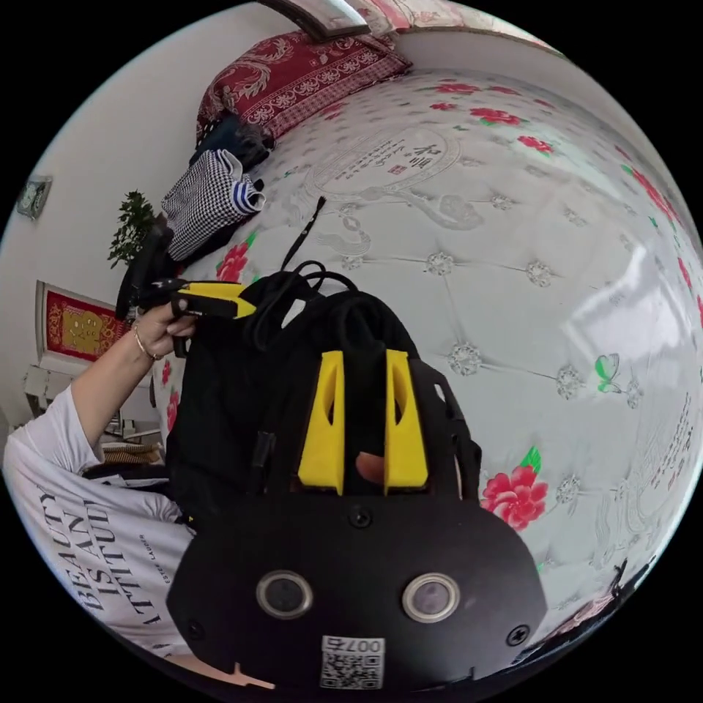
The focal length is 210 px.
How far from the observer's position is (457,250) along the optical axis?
0.180 m

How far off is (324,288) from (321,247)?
72 millimetres

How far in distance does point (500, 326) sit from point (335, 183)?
1.140 feet

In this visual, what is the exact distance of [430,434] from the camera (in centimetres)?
6.9

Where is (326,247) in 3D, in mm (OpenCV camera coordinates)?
(-31, -151, 256)

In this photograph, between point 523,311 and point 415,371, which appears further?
point 523,311

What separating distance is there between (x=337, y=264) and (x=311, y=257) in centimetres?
4.9

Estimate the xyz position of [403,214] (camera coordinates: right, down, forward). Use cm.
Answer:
(6.7, -18.0, 21.6)

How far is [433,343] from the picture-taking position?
0.177 m

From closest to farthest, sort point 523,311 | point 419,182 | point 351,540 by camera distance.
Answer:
point 351,540, point 523,311, point 419,182

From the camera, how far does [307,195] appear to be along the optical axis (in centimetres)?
30.9

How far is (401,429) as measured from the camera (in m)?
0.072

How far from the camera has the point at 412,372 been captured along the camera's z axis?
9.7 centimetres

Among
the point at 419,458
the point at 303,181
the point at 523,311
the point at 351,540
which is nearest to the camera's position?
the point at 351,540

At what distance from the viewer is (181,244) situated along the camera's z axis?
15.78 inches

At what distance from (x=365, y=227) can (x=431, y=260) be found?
4.12 inches

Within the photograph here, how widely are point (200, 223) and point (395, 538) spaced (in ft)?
1.985

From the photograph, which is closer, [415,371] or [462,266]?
[415,371]

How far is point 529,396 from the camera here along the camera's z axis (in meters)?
0.132

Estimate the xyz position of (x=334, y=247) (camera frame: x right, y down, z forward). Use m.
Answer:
(-0.020, -0.146, 0.250)

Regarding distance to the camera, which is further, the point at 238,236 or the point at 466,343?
the point at 238,236

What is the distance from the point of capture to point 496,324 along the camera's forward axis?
0.507 feet

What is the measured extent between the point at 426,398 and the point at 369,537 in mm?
58
